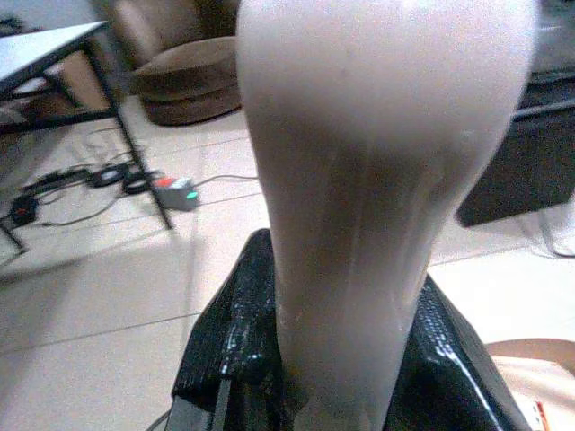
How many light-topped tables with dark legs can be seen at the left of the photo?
Just one
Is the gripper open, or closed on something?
It is closed on a pale, smooth object.
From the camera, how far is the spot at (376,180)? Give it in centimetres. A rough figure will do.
6 cm
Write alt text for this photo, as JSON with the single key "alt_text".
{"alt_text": "A black gripper holding a pale, smooth object with a rounded top above a light tiled floor, with furniture and cables behind."}
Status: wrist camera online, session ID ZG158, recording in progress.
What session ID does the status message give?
ZG158
